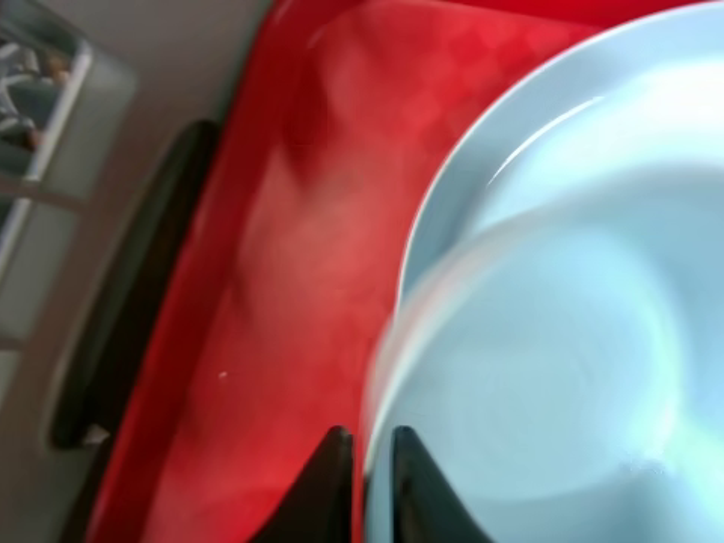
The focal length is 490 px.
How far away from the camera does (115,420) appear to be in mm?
209

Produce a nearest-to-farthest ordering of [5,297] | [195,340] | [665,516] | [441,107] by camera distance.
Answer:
1. [665,516]
2. [5,297]
3. [441,107]
4. [195,340]

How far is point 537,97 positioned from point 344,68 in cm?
7.9

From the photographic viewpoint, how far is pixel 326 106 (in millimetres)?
199

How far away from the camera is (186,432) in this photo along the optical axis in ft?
0.68

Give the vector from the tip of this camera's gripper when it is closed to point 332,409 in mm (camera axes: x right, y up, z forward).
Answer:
(-13, -18, 92)

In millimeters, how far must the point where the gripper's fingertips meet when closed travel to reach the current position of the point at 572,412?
77

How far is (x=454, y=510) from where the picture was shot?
62 mm

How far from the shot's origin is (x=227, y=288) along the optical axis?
206 millimetres

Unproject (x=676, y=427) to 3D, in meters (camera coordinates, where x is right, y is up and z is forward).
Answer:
(0.092, -0.046, 0.141)

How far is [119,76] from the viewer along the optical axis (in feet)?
0.52

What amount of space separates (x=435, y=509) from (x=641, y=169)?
0.14 m

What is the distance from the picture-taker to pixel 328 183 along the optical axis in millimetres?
196

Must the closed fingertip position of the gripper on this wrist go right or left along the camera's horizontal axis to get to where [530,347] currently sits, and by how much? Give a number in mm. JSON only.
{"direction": "right", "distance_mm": 48}

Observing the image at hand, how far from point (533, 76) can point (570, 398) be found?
0.334 ft

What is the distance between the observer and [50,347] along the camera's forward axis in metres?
0.18

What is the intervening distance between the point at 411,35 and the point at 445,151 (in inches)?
1.96

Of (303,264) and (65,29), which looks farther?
(303,264)

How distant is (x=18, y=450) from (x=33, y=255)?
0.08m

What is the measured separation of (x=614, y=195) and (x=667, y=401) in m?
0.06

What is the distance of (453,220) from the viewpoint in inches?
6.54

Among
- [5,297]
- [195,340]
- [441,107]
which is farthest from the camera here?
[195,340]

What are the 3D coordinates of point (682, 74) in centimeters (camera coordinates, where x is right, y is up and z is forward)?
(10.1, 6.2, 15.1)

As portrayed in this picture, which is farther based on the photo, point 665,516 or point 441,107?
point 441,107

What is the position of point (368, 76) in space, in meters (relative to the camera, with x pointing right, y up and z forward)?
(0.003, 0.078, 0.194)

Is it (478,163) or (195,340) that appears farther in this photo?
(195,340)

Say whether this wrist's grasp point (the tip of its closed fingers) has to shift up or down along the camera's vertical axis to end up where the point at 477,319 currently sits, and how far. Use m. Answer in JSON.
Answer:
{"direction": "up", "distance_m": 0.021}
